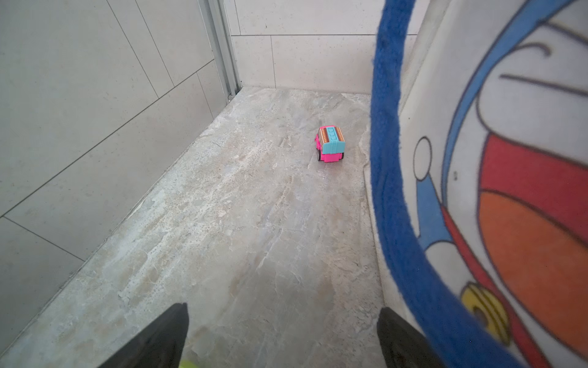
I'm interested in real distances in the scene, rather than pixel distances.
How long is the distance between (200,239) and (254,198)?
65mm

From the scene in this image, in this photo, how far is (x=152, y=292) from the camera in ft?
0.56

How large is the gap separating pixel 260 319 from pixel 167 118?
30.0 cm

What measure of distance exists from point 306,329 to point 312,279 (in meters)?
0.03

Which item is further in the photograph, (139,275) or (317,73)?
(317,73)

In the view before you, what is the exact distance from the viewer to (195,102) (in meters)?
0.36

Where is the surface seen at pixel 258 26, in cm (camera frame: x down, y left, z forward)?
(-27.3, 5.2, 36.7)

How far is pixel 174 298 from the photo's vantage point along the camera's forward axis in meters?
0.17

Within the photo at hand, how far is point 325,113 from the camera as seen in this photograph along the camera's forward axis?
1.044ft

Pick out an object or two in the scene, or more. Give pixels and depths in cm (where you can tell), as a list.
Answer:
- toy car [331,148]: 22.9 cm
- blue strap [388,159]
- desk [222,223]: 20.9 cm

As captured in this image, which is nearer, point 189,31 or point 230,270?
point 230,270

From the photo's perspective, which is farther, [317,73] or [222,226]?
[317,73]

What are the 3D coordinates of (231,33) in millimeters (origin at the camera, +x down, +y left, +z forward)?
(-277, 107, 389)

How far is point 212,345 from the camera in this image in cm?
14.4

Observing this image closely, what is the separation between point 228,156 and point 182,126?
4.91 inches

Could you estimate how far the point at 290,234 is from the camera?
0.634 ft

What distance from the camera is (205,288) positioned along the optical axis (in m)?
0.17

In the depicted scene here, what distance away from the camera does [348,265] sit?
17.0 centimetres
